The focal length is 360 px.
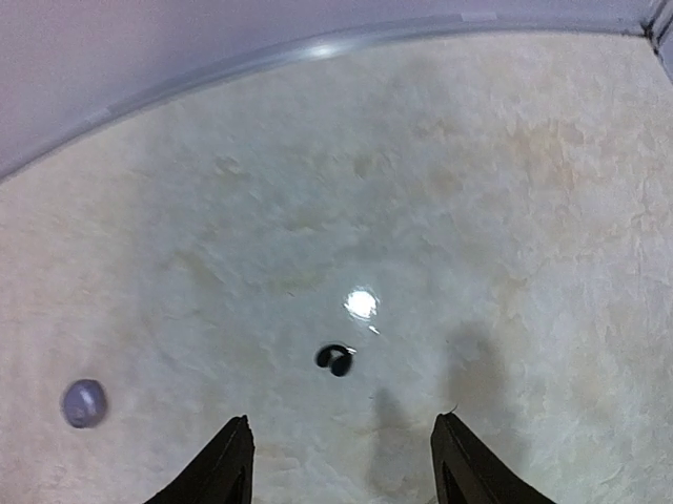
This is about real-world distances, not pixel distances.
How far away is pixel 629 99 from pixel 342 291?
360mm

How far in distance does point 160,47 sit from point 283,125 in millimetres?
189

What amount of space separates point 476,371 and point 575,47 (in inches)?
13.95

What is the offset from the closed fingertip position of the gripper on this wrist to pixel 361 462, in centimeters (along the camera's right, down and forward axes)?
(1.7, 11.4, 15.5)

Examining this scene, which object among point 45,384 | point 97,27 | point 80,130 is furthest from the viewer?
point 80,130

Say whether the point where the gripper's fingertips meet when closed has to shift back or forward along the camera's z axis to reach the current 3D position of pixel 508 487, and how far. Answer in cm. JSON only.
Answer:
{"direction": "back", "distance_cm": 3.9}

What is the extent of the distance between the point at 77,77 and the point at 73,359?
1.137ft

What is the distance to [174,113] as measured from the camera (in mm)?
362

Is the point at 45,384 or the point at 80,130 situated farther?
the point at 80,130

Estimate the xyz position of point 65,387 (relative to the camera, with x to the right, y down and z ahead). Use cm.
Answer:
(-32.0, 16.1, 31.5)

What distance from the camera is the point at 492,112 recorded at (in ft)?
0.954

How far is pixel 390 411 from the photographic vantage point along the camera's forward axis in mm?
254

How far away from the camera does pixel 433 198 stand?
0.284 metres

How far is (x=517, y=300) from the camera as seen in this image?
25.4 centimetres

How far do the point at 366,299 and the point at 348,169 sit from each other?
0.112 meters

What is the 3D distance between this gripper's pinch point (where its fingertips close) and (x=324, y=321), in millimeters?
186

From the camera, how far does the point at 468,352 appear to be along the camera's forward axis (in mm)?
253

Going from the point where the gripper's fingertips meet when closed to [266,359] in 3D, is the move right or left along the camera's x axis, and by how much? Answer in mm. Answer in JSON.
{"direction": "left", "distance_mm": 60}

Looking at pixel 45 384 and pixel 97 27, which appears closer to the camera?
pixel 97 27

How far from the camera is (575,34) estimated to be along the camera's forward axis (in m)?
0.294

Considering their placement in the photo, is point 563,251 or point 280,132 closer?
point 563,251

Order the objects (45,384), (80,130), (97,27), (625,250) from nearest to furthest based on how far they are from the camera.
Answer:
(625,250) < (97,27) < (45,384) < (80,130)

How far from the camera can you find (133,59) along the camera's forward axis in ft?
1.103

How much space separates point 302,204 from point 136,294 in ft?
0.628

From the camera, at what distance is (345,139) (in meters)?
0.311

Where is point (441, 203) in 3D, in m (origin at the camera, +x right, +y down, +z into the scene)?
(0.084, -0.039, 0.282)

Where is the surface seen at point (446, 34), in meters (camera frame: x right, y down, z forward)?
(0.115, -0.230, 0.321)
